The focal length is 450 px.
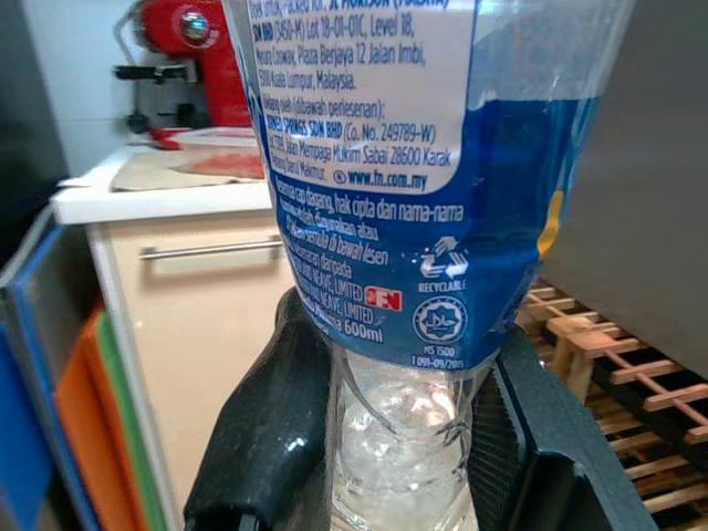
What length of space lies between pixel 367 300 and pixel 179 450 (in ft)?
2.74

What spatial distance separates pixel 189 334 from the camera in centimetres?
68.2

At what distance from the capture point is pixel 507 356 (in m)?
0.07

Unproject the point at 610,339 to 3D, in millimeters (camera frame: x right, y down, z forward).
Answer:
(336, 95, 588)

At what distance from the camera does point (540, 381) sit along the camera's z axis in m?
0.07

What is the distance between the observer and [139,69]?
2.933 ft

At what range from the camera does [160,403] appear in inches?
28.31

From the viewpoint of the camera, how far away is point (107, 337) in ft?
2.13

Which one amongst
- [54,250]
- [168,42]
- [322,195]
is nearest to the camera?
[322,195]

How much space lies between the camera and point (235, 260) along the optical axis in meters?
0.65

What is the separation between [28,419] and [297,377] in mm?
643

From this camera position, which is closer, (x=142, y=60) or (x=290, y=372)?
(x=290, y=372)

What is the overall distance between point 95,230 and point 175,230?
97 mm

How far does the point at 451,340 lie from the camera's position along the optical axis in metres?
0.06

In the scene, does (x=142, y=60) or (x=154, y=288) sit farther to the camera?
(x=142, y=60)

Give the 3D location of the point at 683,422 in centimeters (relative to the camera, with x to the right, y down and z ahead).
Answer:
(36.9, 17.5, 50.1)

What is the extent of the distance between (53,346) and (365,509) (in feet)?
1.94

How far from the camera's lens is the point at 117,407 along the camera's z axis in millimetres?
677

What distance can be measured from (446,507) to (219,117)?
3.032 ft

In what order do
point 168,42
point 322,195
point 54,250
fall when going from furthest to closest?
point 168,42
point 54,250
point 322,195

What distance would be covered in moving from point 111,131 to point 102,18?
22.7cm

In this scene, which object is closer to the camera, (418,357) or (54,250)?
(418,357)

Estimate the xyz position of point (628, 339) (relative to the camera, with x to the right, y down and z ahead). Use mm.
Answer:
(376, 99, 611)
